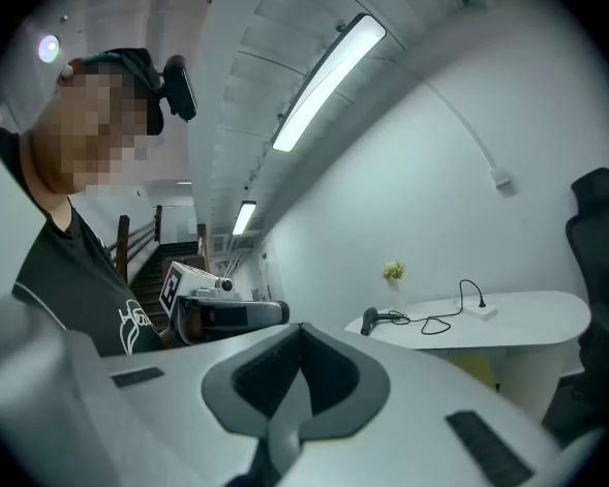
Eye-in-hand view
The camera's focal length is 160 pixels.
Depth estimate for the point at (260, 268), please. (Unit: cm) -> 382.6 cm.
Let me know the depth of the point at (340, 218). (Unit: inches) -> 61.2 in.
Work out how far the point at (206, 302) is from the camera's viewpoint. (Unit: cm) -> 15.7 cm.
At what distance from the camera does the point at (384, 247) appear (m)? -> 1.186 m.
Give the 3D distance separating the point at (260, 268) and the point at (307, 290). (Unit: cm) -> 202.5 cm.
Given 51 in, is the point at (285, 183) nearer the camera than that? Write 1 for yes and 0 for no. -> 0
